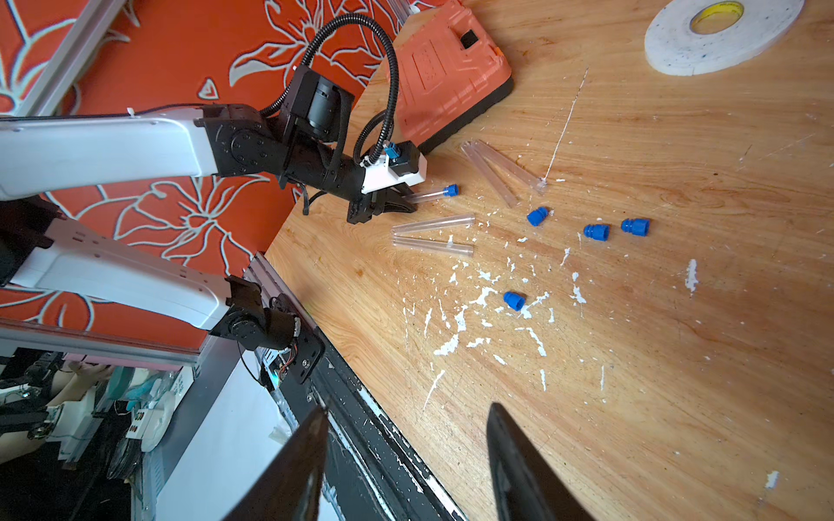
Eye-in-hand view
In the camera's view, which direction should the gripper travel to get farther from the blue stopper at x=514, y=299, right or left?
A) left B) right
A
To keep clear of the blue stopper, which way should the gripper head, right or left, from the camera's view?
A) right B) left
B
